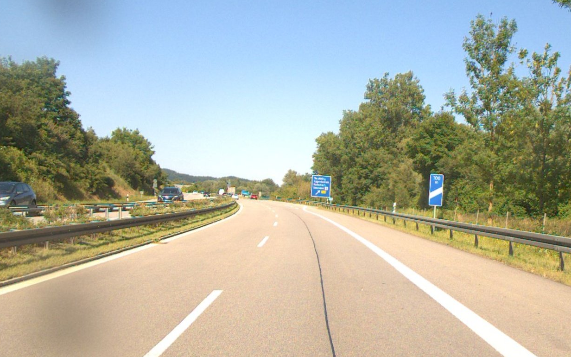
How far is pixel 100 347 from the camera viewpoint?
25.5 ft

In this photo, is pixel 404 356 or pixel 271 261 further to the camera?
pixel 271 261

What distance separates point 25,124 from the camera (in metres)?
74.0

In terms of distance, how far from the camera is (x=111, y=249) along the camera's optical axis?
2070 centimetres

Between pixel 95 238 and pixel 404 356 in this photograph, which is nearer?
pixel 404 356

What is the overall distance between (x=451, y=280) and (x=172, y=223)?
2253 cm

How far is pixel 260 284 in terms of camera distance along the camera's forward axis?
43.4ft

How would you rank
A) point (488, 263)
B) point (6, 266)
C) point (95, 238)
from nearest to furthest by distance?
1. point (6, 266)
2. point (488, 263)
3. point (95, 238)

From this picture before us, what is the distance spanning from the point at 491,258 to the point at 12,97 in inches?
2412

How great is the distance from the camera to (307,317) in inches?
376

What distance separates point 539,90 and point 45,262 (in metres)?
28.5

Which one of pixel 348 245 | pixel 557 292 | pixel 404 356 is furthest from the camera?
pixel 348 245

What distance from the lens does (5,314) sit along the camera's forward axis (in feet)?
33.1

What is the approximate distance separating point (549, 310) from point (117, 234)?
55.8ft

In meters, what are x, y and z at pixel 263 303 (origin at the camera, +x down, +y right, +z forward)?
(1.72, -0.30, 10.78)

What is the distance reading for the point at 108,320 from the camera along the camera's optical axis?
9524 mm

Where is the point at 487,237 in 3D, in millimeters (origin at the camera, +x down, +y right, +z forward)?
(1960, 7068, 25779)

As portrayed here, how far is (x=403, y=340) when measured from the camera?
7998mm

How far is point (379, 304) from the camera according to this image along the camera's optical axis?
10.7m

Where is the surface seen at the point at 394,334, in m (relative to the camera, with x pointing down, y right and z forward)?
(1.67, 1.23, 8.31)

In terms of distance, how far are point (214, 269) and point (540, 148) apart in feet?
79.9

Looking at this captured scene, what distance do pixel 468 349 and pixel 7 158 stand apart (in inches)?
2403

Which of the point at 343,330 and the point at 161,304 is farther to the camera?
the point at 161,304
